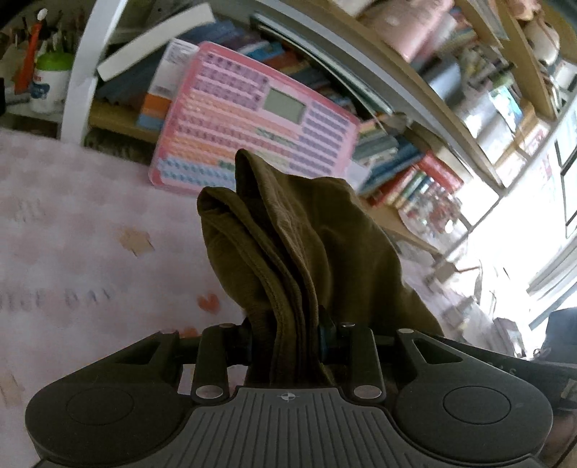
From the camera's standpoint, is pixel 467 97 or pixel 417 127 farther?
pixel 417 127

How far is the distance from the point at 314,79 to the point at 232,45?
0.499 ft

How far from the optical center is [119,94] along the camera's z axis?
1.077ft

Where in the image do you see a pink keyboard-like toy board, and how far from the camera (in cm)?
(252, 126), 36.4 cm

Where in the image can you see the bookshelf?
[414,172]

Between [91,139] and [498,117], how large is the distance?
30.79 inches

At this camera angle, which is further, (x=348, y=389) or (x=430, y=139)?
(x=430, y=139)

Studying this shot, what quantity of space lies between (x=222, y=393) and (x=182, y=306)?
0.660ft

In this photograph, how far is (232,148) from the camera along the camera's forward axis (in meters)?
0.362

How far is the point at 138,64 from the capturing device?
29.5cm

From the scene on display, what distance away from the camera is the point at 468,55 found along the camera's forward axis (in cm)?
34.3

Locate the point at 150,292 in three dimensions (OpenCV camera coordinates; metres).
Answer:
(-0.132, 0.042, 0.229)

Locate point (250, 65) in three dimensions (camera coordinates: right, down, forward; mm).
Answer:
(-56, -264, 323)

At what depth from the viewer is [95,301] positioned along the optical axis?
7.40 inches

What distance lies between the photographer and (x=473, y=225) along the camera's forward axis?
0.657 m

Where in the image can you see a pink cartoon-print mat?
(72, 252)

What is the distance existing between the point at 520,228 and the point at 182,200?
2.134 m

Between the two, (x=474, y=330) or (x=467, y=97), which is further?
(x=474, y=330)

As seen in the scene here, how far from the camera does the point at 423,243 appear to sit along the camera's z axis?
0.697 meters

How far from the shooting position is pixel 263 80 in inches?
13.45

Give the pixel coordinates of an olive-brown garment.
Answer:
(299, 248)
